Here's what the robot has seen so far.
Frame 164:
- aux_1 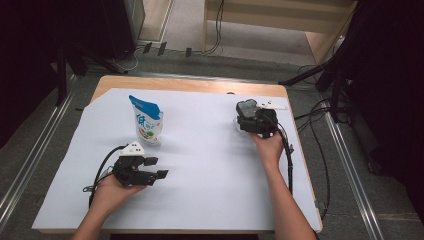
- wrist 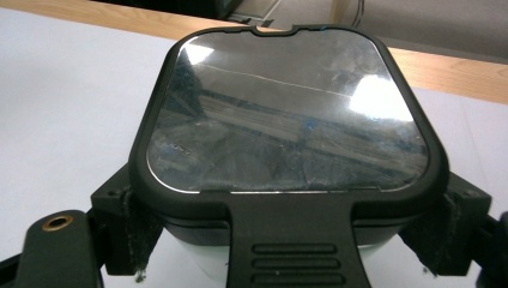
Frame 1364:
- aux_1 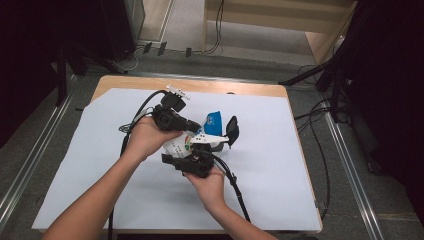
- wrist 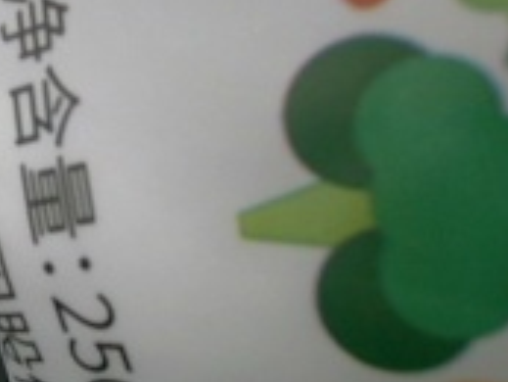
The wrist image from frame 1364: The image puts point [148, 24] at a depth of 5.4 centimeters.
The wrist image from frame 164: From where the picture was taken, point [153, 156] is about 6.8 centimeters away.
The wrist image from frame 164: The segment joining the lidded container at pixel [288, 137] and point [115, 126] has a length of 20.1 centimeters.
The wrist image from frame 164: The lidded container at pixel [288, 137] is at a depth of 7.1 centimeters.
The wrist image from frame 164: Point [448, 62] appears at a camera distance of 27.8 centimeters.
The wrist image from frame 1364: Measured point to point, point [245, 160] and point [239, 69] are 0.7 centimeters apart.
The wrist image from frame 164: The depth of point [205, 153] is 6.9 centimeters.
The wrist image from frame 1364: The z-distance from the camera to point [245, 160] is 5.4 centimeters.
